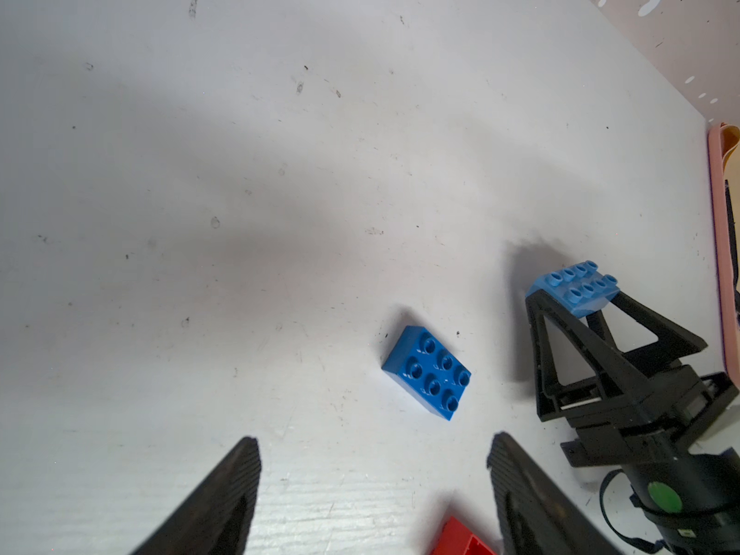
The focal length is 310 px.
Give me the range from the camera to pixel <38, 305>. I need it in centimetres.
The camera is 12.8 centimetres from pixel <38, 305>.
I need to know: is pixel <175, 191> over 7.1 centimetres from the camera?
yes
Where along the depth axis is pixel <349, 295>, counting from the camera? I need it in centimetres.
Depth: 18.8 centimetres.
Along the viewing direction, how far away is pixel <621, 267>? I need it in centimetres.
Close to 32.7 centimetres.
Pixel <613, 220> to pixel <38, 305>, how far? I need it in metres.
0.447 metres
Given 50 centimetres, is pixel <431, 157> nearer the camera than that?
yes
